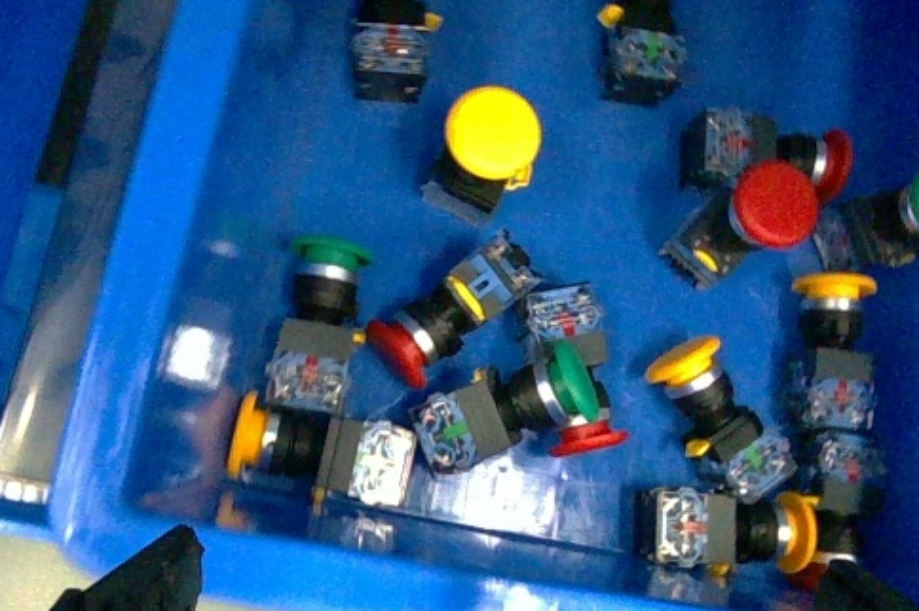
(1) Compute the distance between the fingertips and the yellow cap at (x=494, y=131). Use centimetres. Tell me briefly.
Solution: 24.6 centimetres.
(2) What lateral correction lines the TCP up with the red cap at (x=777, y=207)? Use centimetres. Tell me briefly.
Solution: My estimate is 13.5 centimetres right.
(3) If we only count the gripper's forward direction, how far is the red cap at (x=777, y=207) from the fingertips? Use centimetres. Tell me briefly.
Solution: About 23.7 centimetres along the axis.
